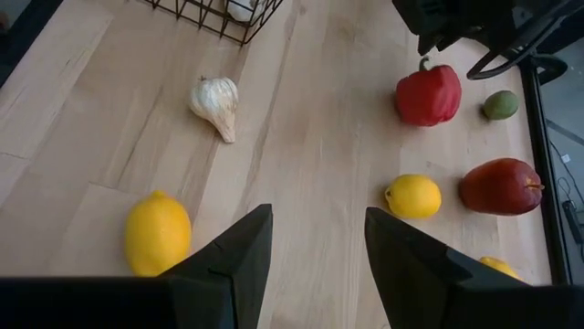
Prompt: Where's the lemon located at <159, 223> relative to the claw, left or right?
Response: To reach the lemon located at <159, 223>, the hand has to go left.

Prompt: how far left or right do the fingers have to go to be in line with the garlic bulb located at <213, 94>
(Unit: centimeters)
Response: The side offset from the fingertips to the garlic bulb located at <213, 94> works out to 8.6 cm to the left.

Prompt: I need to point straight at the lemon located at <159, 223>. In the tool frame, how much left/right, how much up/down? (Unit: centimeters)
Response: The sideways and vertical offset from the gripper's axis to the lemon located at <159, 223> is 11.2 cm to the left and 6.3 cm down.

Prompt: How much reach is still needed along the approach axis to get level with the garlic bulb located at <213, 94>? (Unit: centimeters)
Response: To be level with the garlic bulb located at <213, 94>, the gripper must still advance 18.7 cm.

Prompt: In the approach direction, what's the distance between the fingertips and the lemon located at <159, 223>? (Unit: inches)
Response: The lemon located at <159, 223> lies ahead of the gripper tips, along the gripper axis, by 3.8 in.

